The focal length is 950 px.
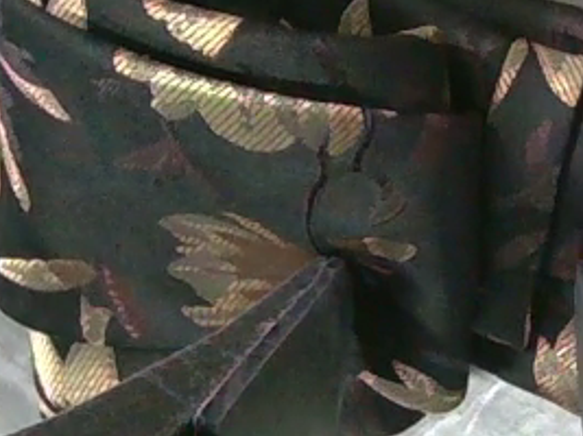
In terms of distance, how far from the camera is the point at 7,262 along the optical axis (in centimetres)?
16.5

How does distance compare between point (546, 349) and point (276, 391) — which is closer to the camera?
point (276, 391)

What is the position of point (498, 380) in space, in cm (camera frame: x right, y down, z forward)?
(3.8, 3.0, 17.0)

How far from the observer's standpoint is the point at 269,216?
14.0 centimetres

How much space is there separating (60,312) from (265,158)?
0.049 meters

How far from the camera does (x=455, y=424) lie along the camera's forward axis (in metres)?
0.179

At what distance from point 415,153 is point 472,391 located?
6.1cm

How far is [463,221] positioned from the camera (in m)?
0.138

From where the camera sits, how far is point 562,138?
13.2 centimetres

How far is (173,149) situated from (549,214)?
0.055 meters

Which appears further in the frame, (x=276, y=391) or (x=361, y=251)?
(x=361, y=251)

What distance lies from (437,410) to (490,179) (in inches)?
1.60

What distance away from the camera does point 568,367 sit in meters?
0.150

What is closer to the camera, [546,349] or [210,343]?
[210,343]

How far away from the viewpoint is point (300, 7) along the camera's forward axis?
6.16 inches

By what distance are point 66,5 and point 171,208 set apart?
32mm

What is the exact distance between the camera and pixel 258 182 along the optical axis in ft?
0.450

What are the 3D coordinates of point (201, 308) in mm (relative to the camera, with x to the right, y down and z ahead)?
(-13, 14, 155)

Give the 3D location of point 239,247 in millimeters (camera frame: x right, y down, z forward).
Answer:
(-7, 4, 145)

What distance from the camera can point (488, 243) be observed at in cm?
14.4

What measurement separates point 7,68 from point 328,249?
0.055 m
